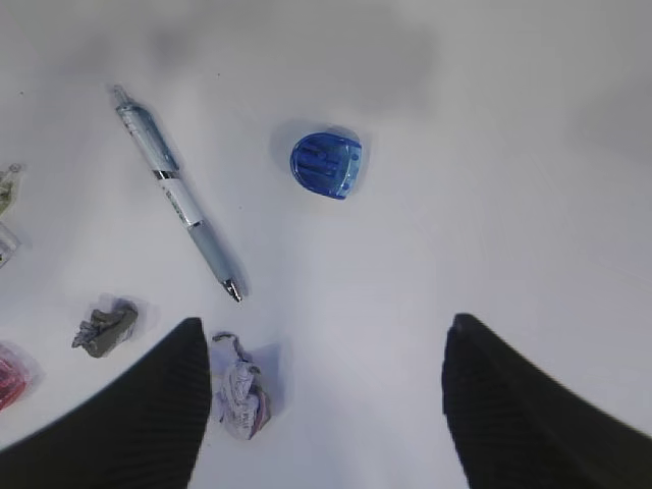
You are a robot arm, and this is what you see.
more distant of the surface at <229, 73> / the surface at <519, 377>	The surface at <229, 73>
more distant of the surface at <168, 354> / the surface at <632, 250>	The surface at <632, 250>
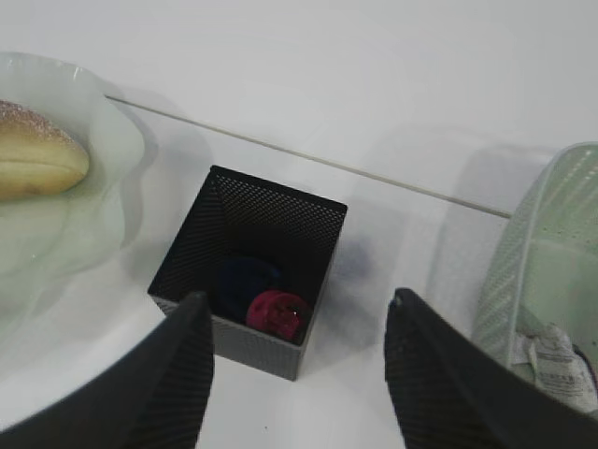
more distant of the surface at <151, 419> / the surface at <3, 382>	The surface at <3, 382>
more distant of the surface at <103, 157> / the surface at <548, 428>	The surface at <103, 157>
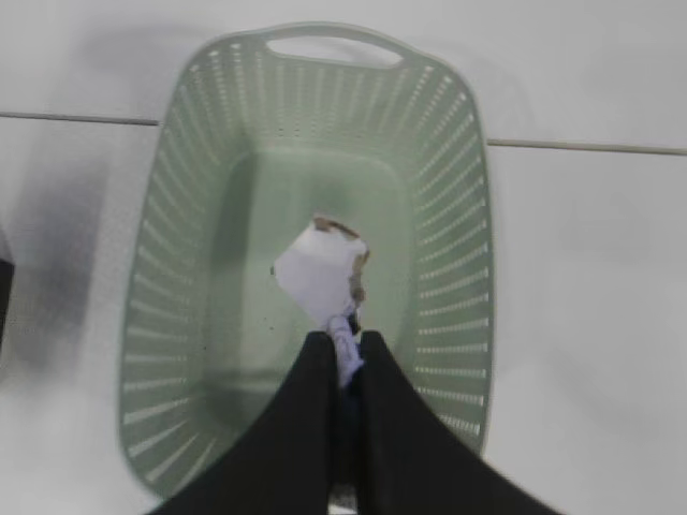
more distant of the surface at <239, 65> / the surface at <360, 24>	The surface at <360, 24>
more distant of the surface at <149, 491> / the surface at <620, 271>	The surface at <620, 271>
